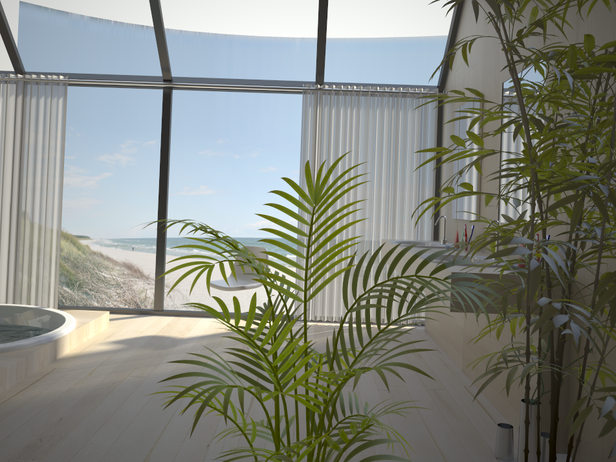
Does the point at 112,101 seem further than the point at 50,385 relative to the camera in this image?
Yes

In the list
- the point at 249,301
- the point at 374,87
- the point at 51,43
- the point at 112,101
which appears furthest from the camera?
the point at 249,301

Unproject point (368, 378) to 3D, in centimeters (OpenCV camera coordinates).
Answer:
(37, 90, 357)

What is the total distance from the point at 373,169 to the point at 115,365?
2.63 m

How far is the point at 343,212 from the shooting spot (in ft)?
16.5

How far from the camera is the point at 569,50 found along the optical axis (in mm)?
1156

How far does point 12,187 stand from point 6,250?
1.85 ft

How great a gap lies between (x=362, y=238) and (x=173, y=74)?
1144 centimetres

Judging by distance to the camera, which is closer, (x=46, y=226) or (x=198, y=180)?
(x=46, y=226)

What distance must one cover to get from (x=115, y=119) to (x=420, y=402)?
43.0ft

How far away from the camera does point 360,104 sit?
4.96m

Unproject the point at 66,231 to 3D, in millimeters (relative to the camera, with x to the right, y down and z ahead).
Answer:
(-5932, 5, 14040)

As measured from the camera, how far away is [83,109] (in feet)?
46.1

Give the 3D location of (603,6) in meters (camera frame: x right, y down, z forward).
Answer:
(1.21, -0.92, 2.30)

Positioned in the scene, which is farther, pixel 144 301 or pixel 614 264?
pixel 144 301

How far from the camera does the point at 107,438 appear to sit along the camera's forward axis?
254 centimetres

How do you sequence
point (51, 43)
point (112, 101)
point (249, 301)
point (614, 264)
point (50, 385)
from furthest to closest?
point (249, 301) → point (112, 101) → point (51, 43) → point (50, 385) → point (614, 264)

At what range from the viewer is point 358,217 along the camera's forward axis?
507 centimetres

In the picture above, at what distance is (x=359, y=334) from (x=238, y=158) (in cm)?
1414

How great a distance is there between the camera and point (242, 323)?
16.4 ft

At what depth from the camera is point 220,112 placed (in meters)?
15.2

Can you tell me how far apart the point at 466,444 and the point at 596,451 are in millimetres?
535

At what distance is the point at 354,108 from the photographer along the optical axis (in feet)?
16.4
